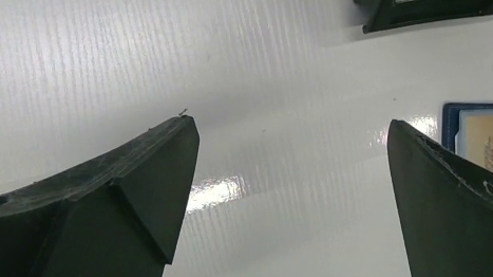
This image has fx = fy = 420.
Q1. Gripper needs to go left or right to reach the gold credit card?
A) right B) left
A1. A)

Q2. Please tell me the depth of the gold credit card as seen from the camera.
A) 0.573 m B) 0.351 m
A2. B)

